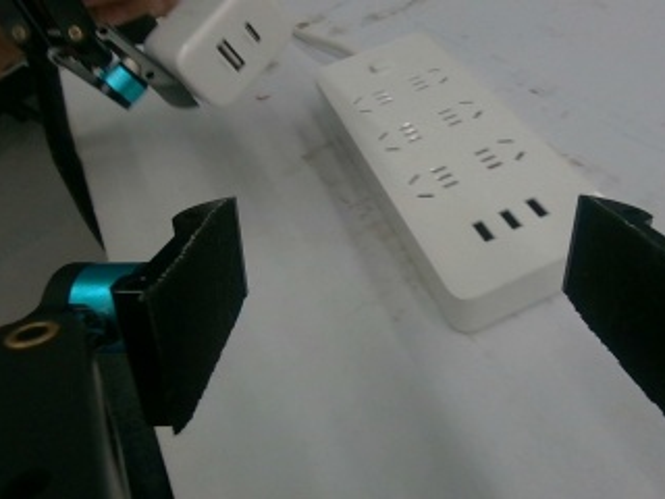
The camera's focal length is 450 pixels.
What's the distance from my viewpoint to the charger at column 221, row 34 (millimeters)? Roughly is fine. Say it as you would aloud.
One hundred seventy-five millimetres.
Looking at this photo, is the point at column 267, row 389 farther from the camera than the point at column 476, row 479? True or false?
True.
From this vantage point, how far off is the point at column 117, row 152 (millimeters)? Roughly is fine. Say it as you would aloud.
Three hundred seventy-three millimetres.
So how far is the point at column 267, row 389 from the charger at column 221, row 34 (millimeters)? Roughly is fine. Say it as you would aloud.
One hundred fifty-three millimetres.
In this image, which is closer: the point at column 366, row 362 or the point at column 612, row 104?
The point at column 366, row 362.
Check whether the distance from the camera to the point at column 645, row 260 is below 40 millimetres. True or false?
False.
